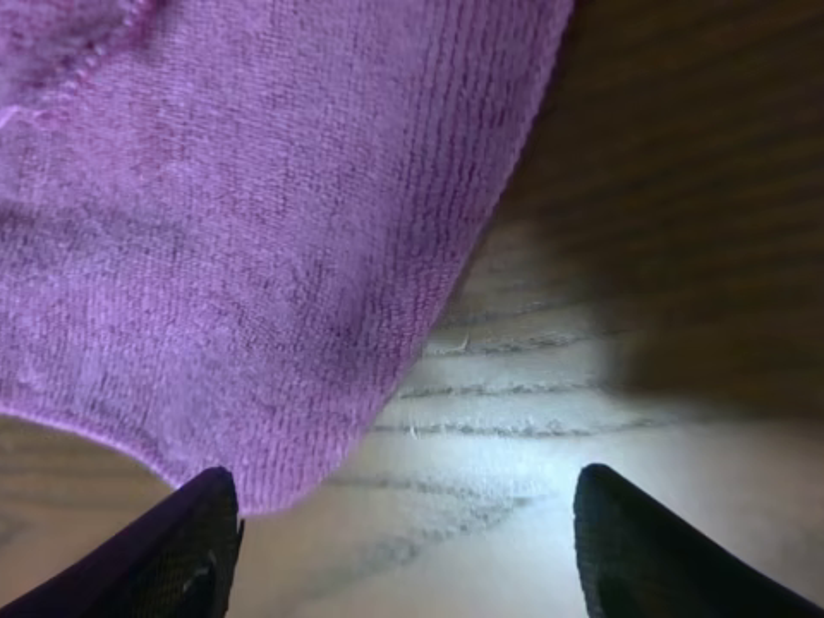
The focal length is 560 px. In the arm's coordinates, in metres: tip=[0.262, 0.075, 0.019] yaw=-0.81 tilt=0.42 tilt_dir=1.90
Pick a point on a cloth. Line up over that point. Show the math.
Cloth: pixel (181, 182)
Spot straight below the gripper: (451, 431)
Gap right in the image ≈ -0.065 m
Gap up in the image ≈ 0.054 m
Image right, in the arm's axes = (cos(yaw), sin(yaw)) = (cos(-0.81), sin(-0.81)) = (0.689, -0.724)
Image up, in the arm's axes = (-sin(yaw), cos(yaw)) = (0.724, 0.689)
Move = gap right × image right + gap up × image up = -0.065 × (0.689, -0.724) + 0.054 × (0.724, 0.689) = (-0.006, 0.084) m
Target = tip + move = (0.262, 0.075) + (-0.006, 0.084) = (0.256, 0.159) m
Distance to move = √((-0.006)² + 0.084²) = 0.084 m
Lined up already (within 0.02 m)? 0.084 ≥ 0.02, so no
